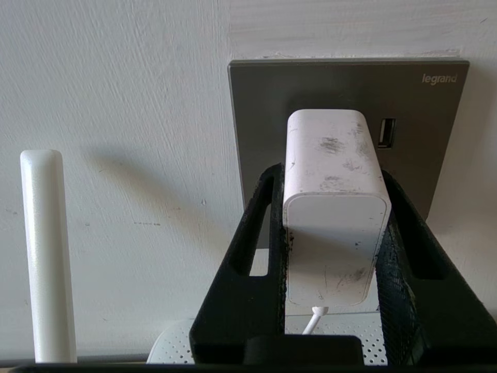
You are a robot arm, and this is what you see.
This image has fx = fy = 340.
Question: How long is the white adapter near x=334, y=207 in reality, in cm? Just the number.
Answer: 7.0

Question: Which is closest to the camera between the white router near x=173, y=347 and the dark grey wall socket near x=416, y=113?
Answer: dark grey wall socket

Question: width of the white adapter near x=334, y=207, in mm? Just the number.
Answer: 30

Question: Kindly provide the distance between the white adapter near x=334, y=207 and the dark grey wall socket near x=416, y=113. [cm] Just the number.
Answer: 6.2

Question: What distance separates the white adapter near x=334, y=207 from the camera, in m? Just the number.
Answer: 0.094

